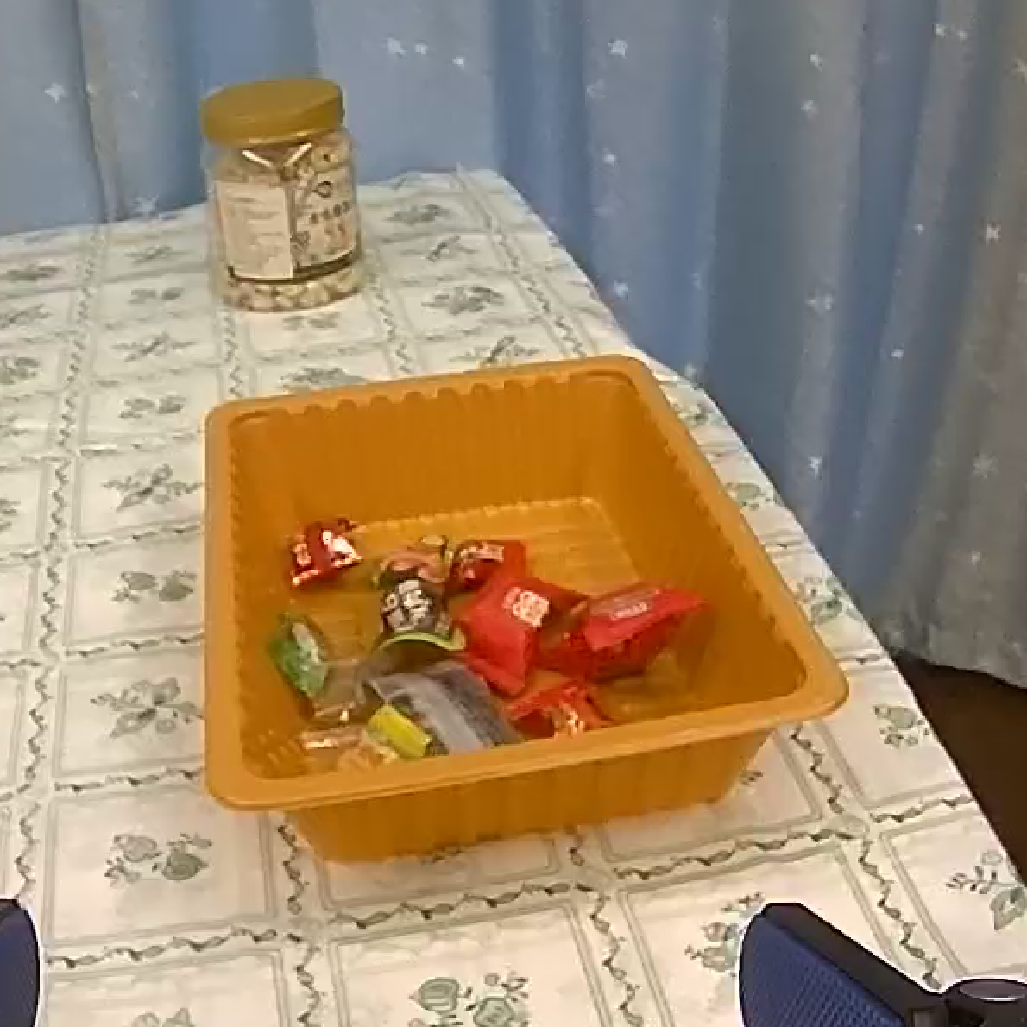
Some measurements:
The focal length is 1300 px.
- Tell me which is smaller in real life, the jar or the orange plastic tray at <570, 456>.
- the jar
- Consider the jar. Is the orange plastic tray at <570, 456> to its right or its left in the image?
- right
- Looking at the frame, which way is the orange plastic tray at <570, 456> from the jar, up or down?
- down
